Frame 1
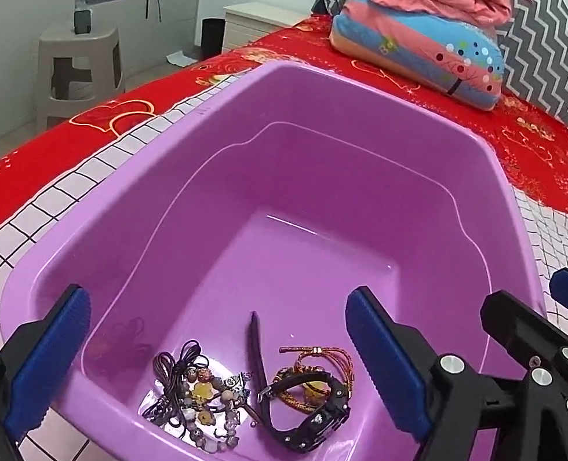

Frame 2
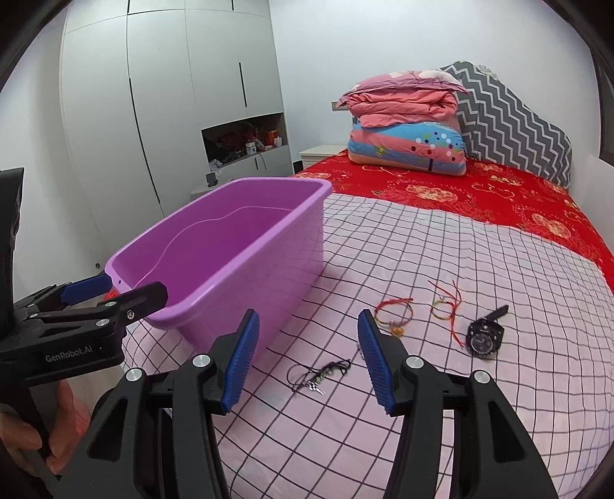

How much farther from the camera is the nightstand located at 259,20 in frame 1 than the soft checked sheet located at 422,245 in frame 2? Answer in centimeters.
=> 104.8 cm
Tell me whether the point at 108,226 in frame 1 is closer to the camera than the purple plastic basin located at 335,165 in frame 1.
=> Yes
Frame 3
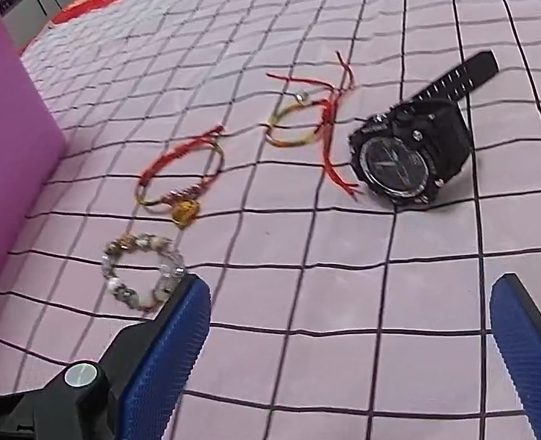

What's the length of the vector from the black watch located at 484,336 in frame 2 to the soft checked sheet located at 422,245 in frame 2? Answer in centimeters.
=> 30.9 cm
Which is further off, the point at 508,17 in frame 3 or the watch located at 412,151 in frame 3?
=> The point at 508,17 in frame 3
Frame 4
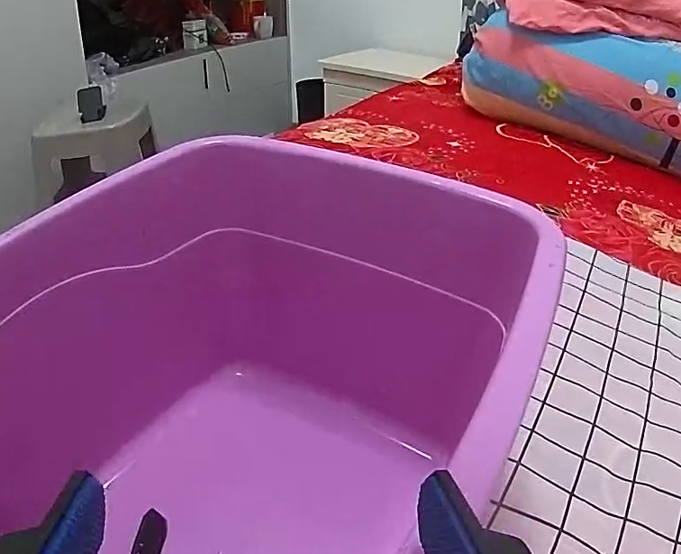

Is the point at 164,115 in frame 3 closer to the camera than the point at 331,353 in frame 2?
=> No
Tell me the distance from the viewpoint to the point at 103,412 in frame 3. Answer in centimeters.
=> 7.6 cm
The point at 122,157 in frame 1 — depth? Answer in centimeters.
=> 45.3 cm
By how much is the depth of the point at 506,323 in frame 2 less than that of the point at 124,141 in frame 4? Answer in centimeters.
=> 97.5 cm
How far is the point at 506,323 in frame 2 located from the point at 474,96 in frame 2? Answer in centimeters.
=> 164.0 cm
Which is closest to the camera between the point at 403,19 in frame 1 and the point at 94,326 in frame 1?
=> The point at 94,326 in frame 1
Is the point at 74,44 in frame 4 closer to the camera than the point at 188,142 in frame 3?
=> No
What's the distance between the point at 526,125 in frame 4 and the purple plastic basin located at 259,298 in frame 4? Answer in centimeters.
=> 89.6 cm
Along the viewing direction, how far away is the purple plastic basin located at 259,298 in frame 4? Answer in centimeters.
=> 40.6 cm
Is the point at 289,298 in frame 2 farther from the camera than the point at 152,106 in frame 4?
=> No
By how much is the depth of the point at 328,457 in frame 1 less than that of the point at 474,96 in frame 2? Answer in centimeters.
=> 75.5 cm
